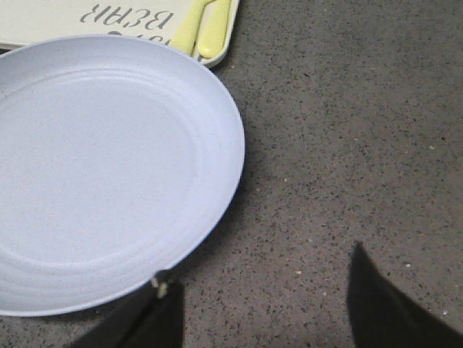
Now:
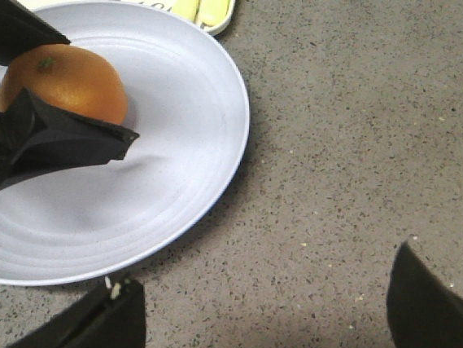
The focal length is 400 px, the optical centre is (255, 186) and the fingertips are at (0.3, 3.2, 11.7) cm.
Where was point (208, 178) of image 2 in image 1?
[204, 206]
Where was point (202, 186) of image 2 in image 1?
[198, 214]
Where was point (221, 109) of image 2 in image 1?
[218, 139]
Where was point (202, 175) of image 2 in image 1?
[198, 204]
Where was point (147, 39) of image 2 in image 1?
[146, 71]
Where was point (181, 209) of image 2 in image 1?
[178, 238]
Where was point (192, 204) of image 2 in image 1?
[188, 233]
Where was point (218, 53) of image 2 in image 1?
[214, 85]
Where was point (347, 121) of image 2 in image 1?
[340, 150]
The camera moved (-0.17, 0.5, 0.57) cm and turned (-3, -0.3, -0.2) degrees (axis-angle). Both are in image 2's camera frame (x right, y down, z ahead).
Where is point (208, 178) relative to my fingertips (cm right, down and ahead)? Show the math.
Match in image 1: (204, 206)
Lens distortion: small
With the camera's turn undone = (204, 206) rotated by (3, 0.3, 0.2) degrees = (206, 185)
Disparity in y = 185 - 178 = 7 px, too small to triangulate
Estimated depth: about 26.1 cm
Right of the camera = (x - centre x) * depth / focal length = (208 - 255) * 26.1 / 400 = -3.1 cm
Down from the camera = (y - centre y) * depth / focal length = (178 - 186) * 26.1 / 400 = -0.5 cm
Offset = (right, down, depth) - fingertips = (-3.1, -0.5, 26.1) - (0.3, 3.2, 11.7) = (-3.4, -3.7, 14.4) cm
Would closing now pinch that exact spot? no
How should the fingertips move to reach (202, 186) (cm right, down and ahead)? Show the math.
Match in image 1: (198, 214)
Lens distortion: small
With the camera's turn undone = (198, 214) rotated by (3, 0.3, 0.2) degrees = (200, 193)
Disparity in y = 193 - 186 = 7 px, too small to triangulate
Estimated depth: about 25.9 cm
Right of the camera = (x - centre x) * depth / focal length = (202 - 255) * 25.9 / 400 = -3.4 cm
Down from the camera = (y - centre y) * depth / focal length = (186 - 186) * 25.9 / 400 = 0.0 cm
Offset = (right, down, depth) - fingertips = (-3.4, 0.0, 25.9) - (0.3, 3.2, 11.7) = (-3.7, -3.2, 14.2) cm
Would closing now pinch that exact spot? no
